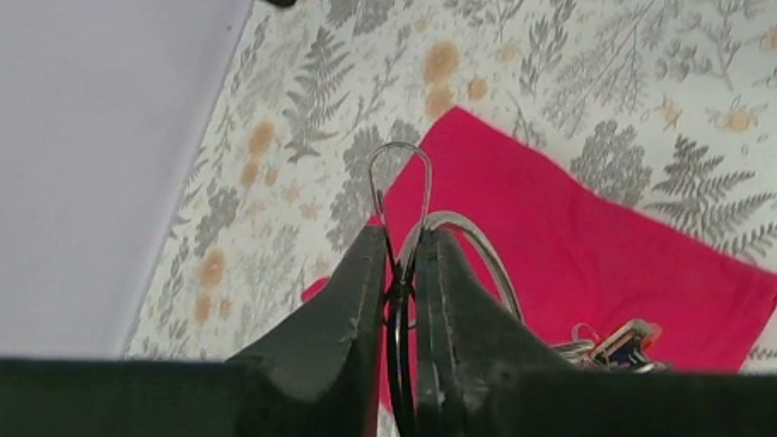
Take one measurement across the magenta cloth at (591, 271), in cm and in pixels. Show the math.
Real span ≈ 24.6 cm
Edges: (432, 188), (747, 353)
Span in pixels = √((747 - 432)² + (353 - 188)²) = 356 px
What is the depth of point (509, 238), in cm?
46.3
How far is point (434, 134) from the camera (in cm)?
54.2
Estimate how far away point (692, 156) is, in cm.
42.2
